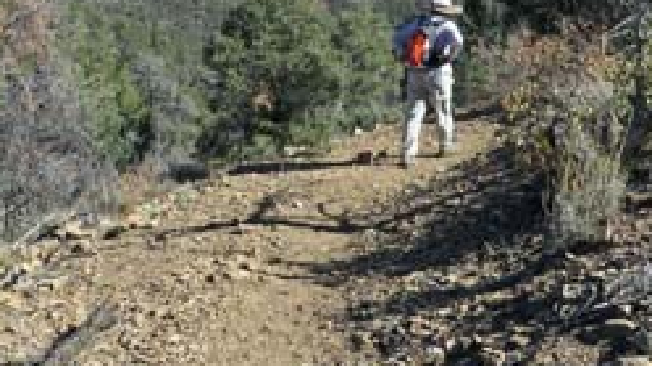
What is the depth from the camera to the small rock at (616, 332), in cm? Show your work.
Edges: (593, 330), (639, 329)
True span across the view ~ 22.3 cm
Span in pixels = sqrt((639 - 593)**2 + (330 - 329)**2) = 46 px
Focal length ~ 800 px
Depth = focal length * true span / span in pixels = 800 * 22.3 / 46 = 387.8 cm
